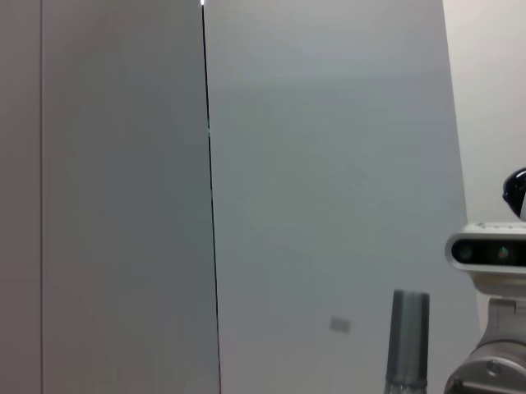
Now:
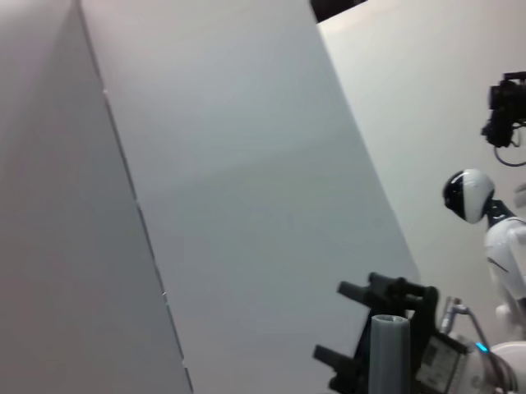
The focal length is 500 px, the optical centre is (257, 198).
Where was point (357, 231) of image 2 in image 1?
[417, 177]
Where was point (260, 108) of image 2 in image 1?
[356, 28]
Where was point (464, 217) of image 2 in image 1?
[519, 215]
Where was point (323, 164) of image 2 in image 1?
[403, 101]
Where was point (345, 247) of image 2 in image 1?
[400, 189]
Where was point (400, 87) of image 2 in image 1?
[494, 67]
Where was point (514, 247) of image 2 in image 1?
out of view
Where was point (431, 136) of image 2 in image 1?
[510, 127]
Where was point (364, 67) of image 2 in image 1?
[462, 37]
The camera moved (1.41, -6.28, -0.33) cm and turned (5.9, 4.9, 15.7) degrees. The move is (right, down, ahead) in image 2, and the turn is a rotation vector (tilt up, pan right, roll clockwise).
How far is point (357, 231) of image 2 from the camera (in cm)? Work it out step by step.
Same point in image 1: (417, 177)
Lens distortion: small
Without the rotation = (417, 177) rotated by (-5.9, -4.9, -15.7) degrees = (367, 192)
Shift in y = 192 - 231 = -39 px
Pixels from centre = 192 - 198 = -6 px
Depth = (focal length · move down - pixels from centre · move ahead) / shift = (500 · (-6.28) - (-6) · (-0.33)) / (-39) = (-3140 - 1.98) / (-39) = -3141.98 / (-39) = 80.6 cm
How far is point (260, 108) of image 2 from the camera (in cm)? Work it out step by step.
Same point in image 1: (356, 28)
Lens distortion: small
Without the rotation = (356, 28) rotated by (-5.9, -4.9, -15.7) degrees = (270, 71)
Shift in y = 71 - 108 = -37 px
Pixels from centre = 71 - 198 = -127 px
Depth = (focal length · move down - pixels from centre · move ahead) / shift = (500 · (-6.28) - (-127) · (-0.33)) / (-37) = (-3140 - 41.91) / (-37) = -3181.91 / (-37) = 86.0 cm
